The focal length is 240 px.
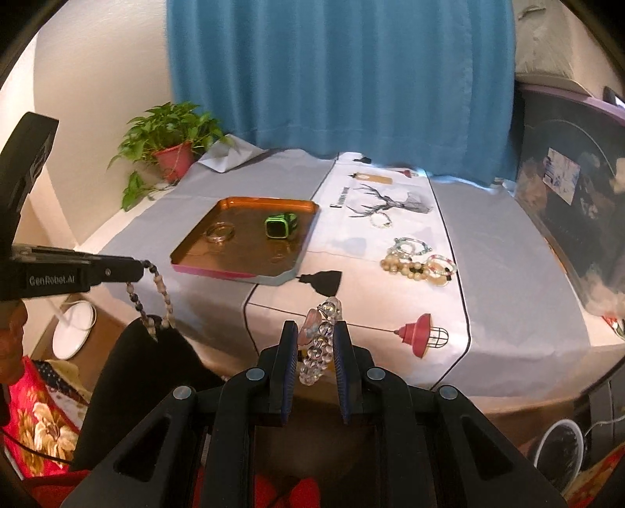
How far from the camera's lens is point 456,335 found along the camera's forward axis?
27.7cm

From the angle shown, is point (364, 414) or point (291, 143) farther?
point (291, 143)

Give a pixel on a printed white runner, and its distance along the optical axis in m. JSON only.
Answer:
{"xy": [371, 281], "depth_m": 0.360}

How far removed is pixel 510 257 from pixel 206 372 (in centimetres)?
68.0

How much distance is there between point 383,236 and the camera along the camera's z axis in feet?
1.476

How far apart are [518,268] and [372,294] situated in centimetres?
34.4

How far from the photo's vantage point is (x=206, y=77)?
0.636 metres

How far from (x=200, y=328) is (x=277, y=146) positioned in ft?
2.353

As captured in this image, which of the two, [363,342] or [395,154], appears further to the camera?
[395,154]

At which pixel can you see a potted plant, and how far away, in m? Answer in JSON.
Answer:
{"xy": [172, 141], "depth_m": 0.646}

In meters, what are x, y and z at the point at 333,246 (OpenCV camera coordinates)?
(0.036, -0.032, 0.428)

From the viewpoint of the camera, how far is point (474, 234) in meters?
0.455

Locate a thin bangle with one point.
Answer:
(221, 233)

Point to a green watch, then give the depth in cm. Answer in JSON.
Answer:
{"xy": [279, 226], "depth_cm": 43.5}

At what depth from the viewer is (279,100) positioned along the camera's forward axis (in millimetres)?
703

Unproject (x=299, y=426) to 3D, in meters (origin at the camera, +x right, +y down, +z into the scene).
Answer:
(-0.045, 0.519, 0.645)

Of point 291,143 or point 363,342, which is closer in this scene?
point 363,342

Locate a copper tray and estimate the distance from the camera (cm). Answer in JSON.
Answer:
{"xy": [195, 250], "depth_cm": 43.5}

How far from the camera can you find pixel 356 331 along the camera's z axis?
301 millimetres

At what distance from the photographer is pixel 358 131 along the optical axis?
2.428 feet

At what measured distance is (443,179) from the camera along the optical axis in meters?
0.696

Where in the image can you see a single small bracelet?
(381, 222)

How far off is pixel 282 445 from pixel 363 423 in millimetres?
751
